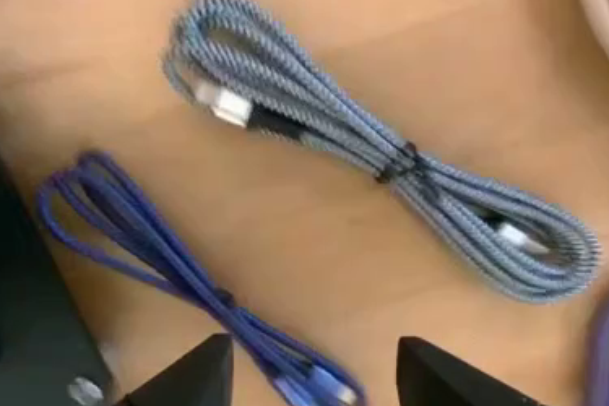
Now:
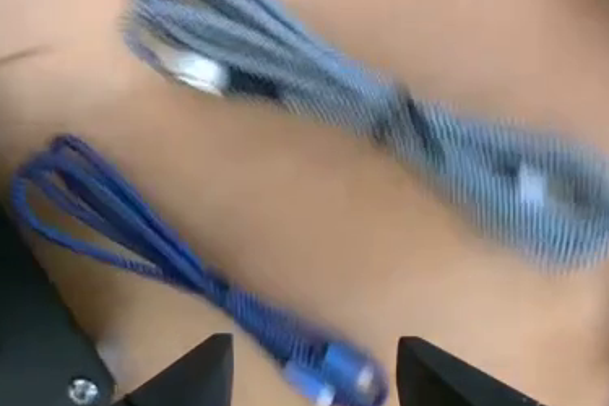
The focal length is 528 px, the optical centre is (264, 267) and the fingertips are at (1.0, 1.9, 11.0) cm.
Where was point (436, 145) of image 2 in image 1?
[434, 192]
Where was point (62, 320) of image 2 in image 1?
[71, 321]
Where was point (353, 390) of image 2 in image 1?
out of view
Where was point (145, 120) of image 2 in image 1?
[166, 141]
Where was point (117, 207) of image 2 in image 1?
[136, 221]
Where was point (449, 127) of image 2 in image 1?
[447, 179]
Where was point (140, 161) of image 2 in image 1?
[160, 180]
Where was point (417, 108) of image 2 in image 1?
[421, 159]
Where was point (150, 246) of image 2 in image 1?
[163, 259]
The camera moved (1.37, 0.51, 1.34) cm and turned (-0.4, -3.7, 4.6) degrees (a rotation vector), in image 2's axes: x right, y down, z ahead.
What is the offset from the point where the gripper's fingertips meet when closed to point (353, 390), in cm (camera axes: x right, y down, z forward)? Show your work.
In image 1: out of view, so can't triangulate
Depth ≈ 19.8 cm
Right of the camera = (x − centre x) × depth / focal length = (353 − 264) × 19.8 / 528 = 3.3 cm
Down from the camera = (y − centre y) × depth / focal length = (390 − 267) × 19.8 / 528 = 4.6 cm
Offset = (right, down, depth) − fingertips = (3.3, 4.6, 19.8) − (1.0, 1.9, 11.0) = (2.3, 2.7, 8.8) cm
Between the fingers? no
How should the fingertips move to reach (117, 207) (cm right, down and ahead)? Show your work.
In image 1: (136, 221)
Lens distortion: small
Without the rotation = (136, 221) rotated by (0.4, 3.7, -4.6) degrees = (168, 227)
Parallax in x = 168 − 117 = 51 px
Pixels from centre = 168 − 264 = -96 px
Depth = (focal length × move right − pixels from centre × move ahead) / parallax = (528 × 1.37 − (-96) × 1.34) / 51 = (723.36 − (-128.64)) / 51 = 852 / 51 = 16.7 cm
Right of the camera = (x − centre x) × depth / focal length = (117 − 264) × 16.7 / 528 = -4.6 cm
Down from the camera = (y − centre y) × depth / focal length = (207 − 267) × 16.7 / 528 = -1.9 cm
Offset = (right, down, depth) − fingertips = (-4.6, -1.9, 16.7) − (1.0, 1.9, 11.0) = (-5.6, -3.8, 5.7) cm
Between the fingers? no
